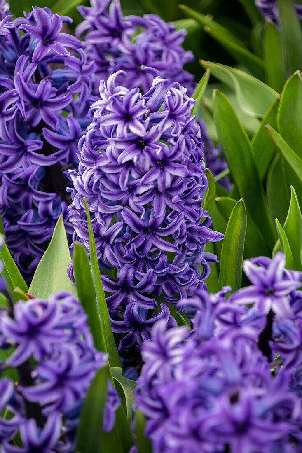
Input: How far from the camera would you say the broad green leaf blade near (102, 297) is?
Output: 34.8 centimetres.
